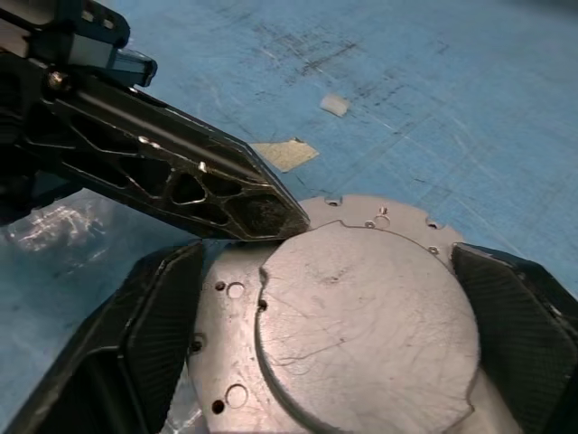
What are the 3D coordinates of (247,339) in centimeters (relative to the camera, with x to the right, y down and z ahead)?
(-0.9, 2.9, 8.4)

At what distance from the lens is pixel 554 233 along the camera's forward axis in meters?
0.163

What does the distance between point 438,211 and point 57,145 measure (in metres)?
0.154

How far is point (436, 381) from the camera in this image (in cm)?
7.3

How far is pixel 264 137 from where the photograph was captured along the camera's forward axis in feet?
0.647

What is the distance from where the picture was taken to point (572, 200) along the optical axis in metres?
0.175

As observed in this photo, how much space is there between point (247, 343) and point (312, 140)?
13.6 cm

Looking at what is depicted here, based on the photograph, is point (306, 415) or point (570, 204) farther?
point (570, 204)

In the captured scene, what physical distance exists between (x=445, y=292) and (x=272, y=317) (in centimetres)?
4.2

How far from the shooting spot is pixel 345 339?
0.079 m

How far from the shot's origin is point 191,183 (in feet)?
0.313

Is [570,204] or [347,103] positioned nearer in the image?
[570,204]

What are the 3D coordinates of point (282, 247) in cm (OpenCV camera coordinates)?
(-0.1, 0.8, 9.7)

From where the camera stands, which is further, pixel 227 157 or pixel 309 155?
pixel 309 155

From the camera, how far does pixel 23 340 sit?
0.424 feet

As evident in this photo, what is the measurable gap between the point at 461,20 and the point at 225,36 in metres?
0.191

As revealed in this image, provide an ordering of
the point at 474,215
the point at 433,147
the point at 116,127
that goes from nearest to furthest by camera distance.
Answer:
the point at 116,127
the point at 474,215
the point at 433,147

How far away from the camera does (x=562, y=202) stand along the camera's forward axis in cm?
17.4

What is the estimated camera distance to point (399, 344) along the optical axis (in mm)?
78

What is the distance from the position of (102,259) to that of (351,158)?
12.9 cm

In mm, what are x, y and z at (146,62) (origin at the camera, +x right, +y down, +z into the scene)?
(-55, -62, 141)

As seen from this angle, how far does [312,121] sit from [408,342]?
153mm

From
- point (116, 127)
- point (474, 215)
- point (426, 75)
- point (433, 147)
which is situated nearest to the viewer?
point (116, 127)
